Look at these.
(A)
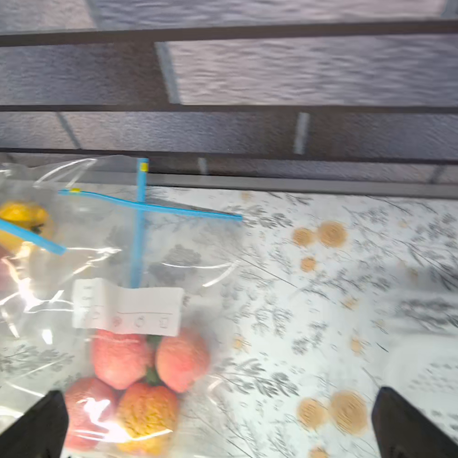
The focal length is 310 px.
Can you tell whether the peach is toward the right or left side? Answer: left
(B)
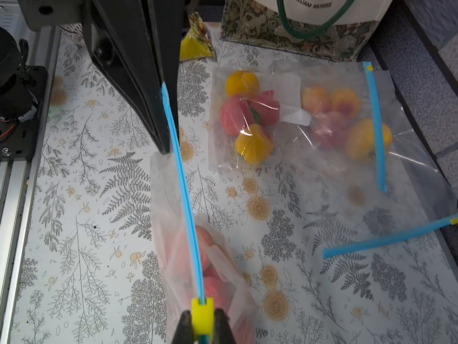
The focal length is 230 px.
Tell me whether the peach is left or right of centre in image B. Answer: right
